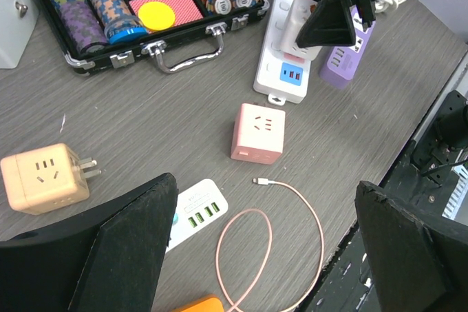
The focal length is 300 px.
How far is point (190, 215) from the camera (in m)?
0.35
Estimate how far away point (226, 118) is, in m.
0.43
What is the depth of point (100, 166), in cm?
36.6
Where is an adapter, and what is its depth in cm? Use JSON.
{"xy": [44, 174], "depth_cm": 29.6}
